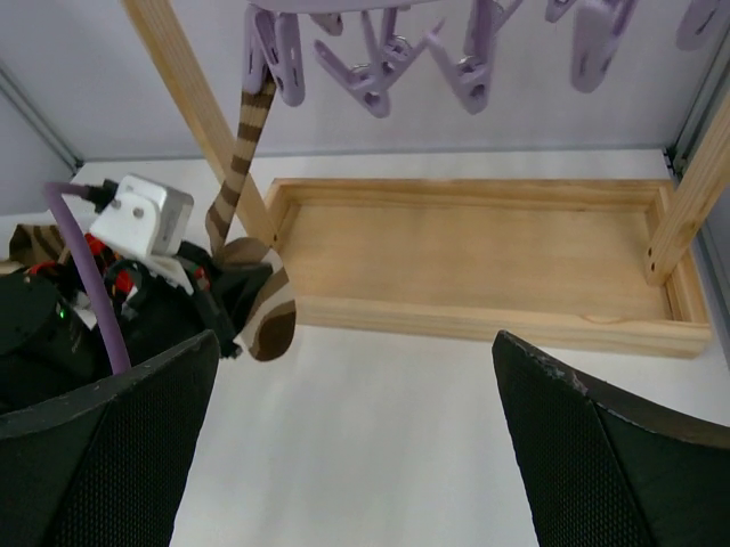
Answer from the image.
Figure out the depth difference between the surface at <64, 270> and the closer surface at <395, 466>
Taking the surface at <395, 466> as the reference, the surface at <64, 270> is farther away by 12.0 cm.
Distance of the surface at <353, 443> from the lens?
The camera is separated from the surface at <353, 443> by 49.6 cm.
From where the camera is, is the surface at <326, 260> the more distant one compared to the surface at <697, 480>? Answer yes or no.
yes
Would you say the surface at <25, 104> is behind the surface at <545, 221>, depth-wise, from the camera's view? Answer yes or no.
yes
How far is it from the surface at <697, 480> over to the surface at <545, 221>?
Measured in 3D, the distance from the surface at <697, 480> to the surface at <545, 221> is 62.0 cm.
